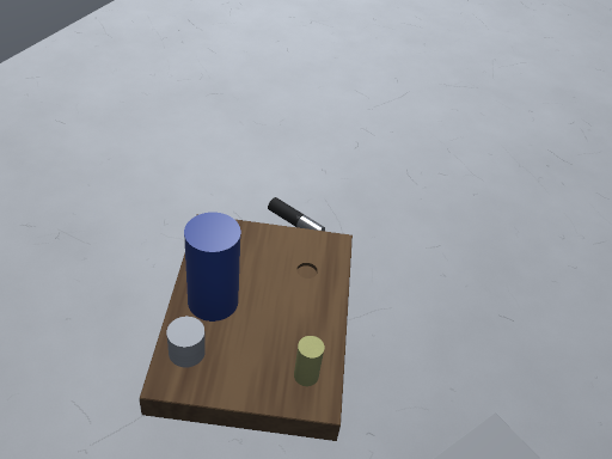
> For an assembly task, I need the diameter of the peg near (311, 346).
14 mm
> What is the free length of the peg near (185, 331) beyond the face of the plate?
19 mm
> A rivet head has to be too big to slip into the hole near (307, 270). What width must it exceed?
13 mm
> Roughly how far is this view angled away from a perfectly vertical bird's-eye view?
45 degrees
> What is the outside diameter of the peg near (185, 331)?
20 mm
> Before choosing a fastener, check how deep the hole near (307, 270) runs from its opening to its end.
3 mm
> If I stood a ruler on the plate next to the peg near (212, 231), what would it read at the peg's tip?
58 mm
